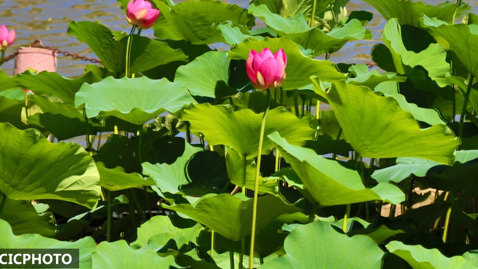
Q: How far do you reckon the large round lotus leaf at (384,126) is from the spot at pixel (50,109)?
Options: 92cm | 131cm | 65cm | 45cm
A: 131cm
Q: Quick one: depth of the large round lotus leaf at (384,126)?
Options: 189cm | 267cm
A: 267cm
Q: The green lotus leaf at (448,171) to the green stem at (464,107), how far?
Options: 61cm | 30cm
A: 30cm
